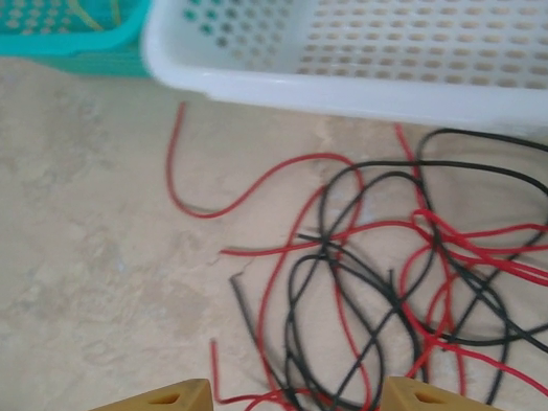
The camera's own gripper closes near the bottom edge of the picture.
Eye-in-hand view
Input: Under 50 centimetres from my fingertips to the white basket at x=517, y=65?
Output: Yes.
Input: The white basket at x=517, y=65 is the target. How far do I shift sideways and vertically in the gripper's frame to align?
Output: The in-plane displacement from the gripper axis to the white basket at x=517, y=65 amounts to 13.3 centimetres to the right and 6.0 centimetres up.
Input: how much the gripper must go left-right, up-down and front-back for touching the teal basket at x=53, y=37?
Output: 17.2 centimetres to the left, 7.6 centimetres up and 25.0 centimetres forward, relative to the hand.
